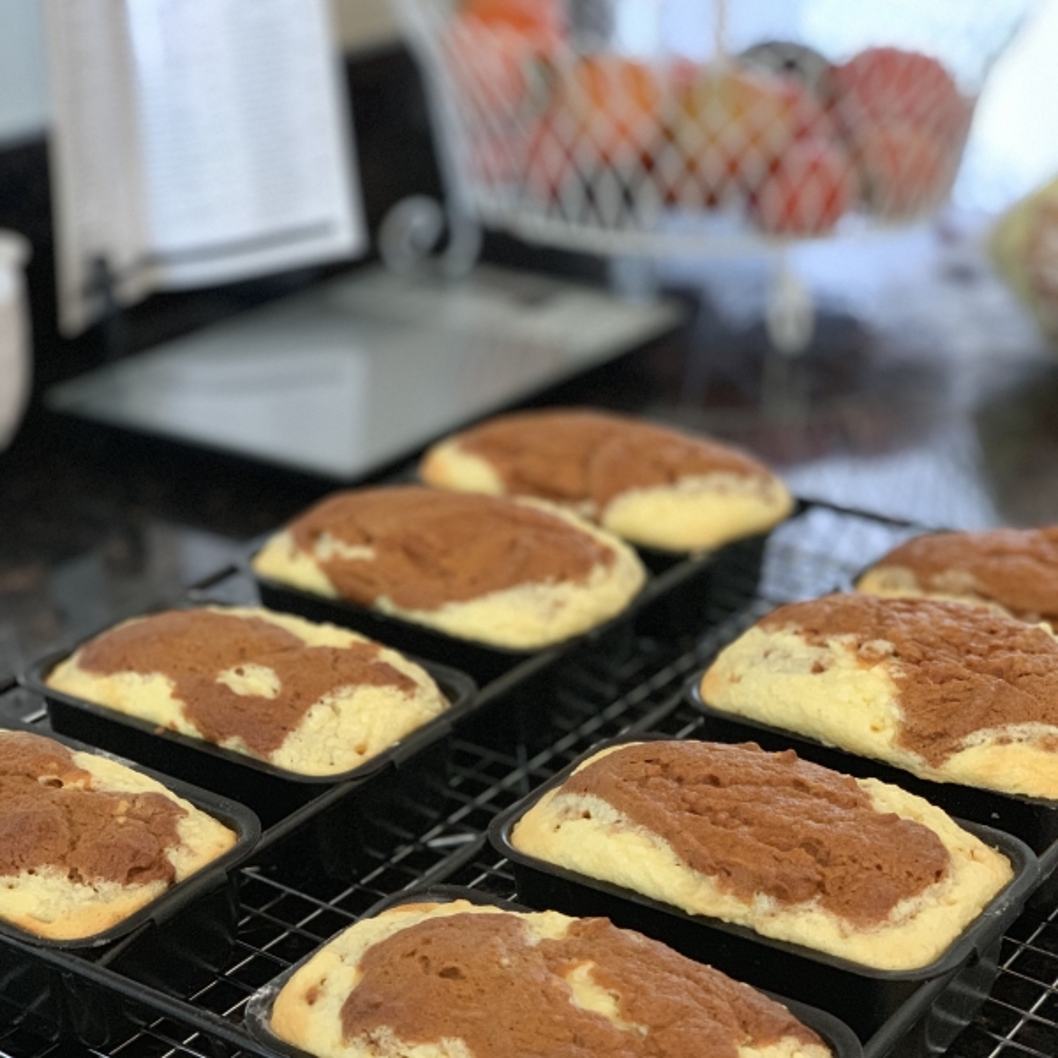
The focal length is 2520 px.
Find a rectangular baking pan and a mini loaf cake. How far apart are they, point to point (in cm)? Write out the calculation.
Rectangular baking pan: pixel (790, 963), depth ≈ 62.3 cm
Mini loaf cake: pixel (769, 849), depth ≈ 63.7 cm
Gap in the image plane ≈ 2.7 cm
Depth gap = 63.7 − 62.3 = 1.4 cm
Distance = √(gap in the image plane² + depth gap²) = √(2.7² + 1.4²) = 3.0 cm
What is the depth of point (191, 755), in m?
0.716
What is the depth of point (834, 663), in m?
0.721
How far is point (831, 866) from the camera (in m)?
0.632
